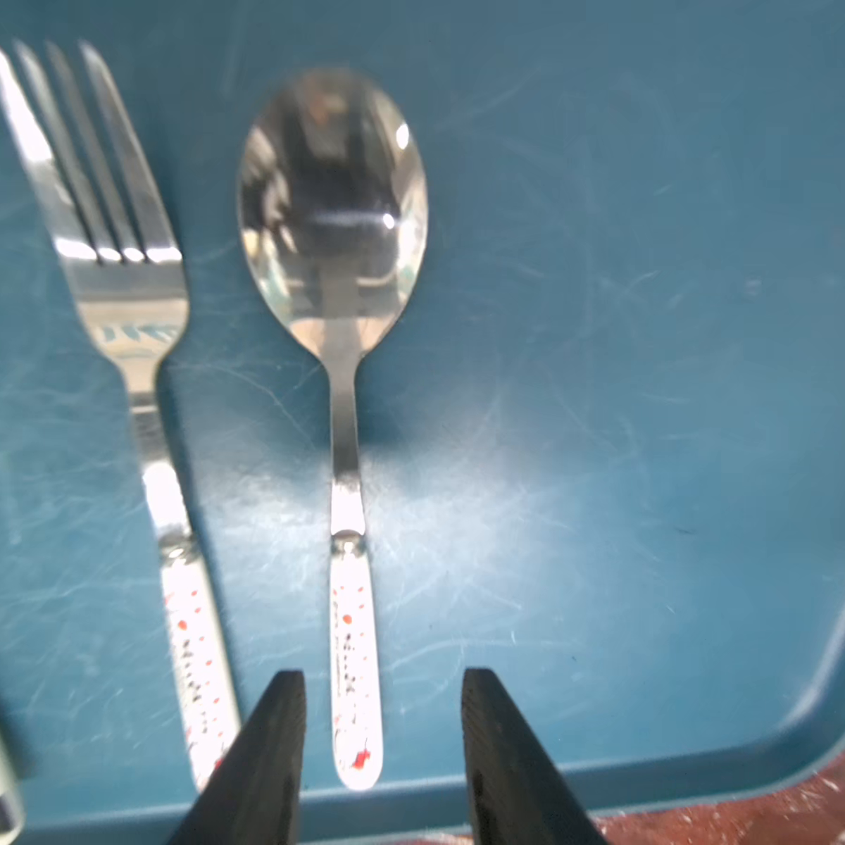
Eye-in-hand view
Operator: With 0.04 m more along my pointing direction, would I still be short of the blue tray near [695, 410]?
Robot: Yes
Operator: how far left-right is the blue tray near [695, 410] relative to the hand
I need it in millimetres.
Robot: Maybe 83 mm to the right.
